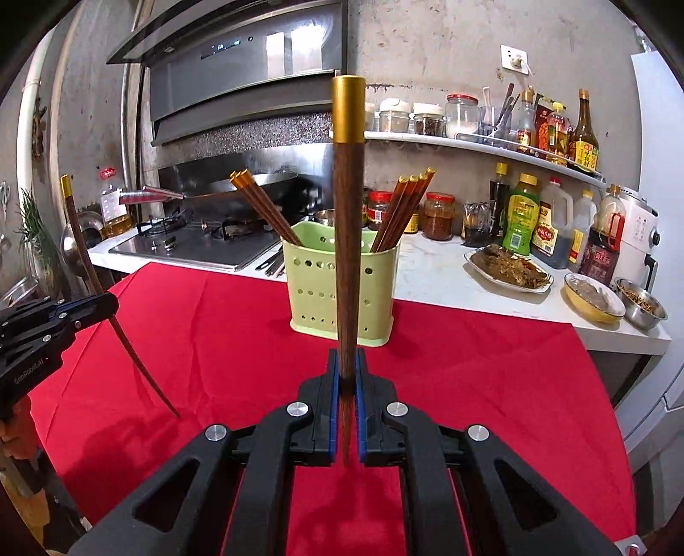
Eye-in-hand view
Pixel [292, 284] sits 13 in from the camera.
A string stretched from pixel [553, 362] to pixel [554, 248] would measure 18 in.
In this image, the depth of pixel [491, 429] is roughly 9 in.
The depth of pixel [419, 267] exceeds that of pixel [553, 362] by 11 in.
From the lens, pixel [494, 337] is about 14 in away.
